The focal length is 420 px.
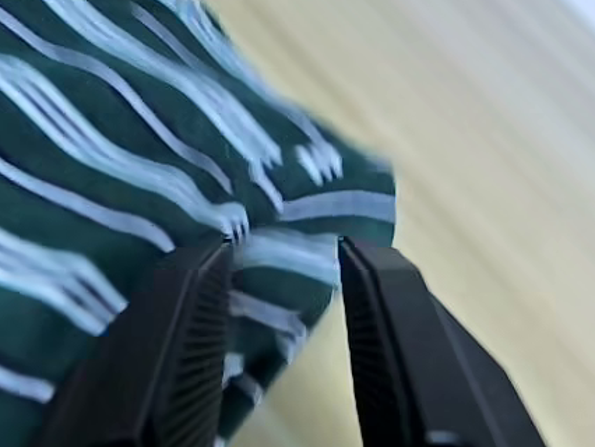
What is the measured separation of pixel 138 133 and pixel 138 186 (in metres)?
0.02

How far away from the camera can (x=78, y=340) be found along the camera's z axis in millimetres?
91

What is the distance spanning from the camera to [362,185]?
0.16 meters

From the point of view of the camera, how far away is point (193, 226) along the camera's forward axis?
117 millimetres

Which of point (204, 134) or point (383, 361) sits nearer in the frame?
point (383, 361)

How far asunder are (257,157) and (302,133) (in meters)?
0.03

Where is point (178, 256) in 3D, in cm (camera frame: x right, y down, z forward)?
(-2.4, 0.7, 8.6)

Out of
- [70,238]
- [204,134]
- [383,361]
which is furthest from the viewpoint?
[204,134]

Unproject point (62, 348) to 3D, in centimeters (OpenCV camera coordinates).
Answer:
(-4.9, 2.6, 8.9)

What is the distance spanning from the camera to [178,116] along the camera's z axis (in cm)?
12.9

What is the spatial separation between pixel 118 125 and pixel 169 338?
0.08 metres

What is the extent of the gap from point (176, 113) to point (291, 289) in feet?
0.21

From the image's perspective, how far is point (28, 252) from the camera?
0.305 ft

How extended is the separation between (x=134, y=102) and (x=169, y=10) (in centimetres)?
5.7

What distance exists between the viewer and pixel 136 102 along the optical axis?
4.85 inches

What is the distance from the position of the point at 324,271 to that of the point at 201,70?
3.25 inches

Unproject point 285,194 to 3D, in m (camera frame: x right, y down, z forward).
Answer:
(-0.004, -0.009, 0.138)

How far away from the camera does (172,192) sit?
0.12 m

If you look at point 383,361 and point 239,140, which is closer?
point 383,361

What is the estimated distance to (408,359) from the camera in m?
0.06

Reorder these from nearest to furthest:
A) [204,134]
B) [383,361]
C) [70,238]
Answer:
[383,361], [70,238], [204,134]

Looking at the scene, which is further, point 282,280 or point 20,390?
point 282,280

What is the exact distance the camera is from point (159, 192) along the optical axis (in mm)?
116
